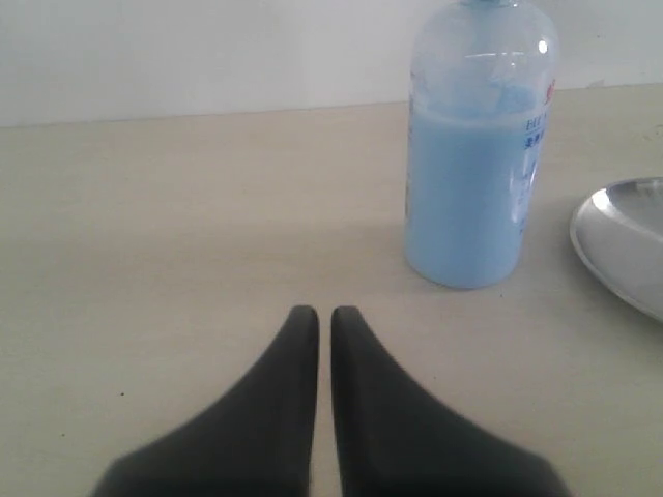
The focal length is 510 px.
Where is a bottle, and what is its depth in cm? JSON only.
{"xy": [476, 155], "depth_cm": 29.7}
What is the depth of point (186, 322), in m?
0.363
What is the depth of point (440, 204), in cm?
32.9
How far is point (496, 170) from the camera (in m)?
0.303
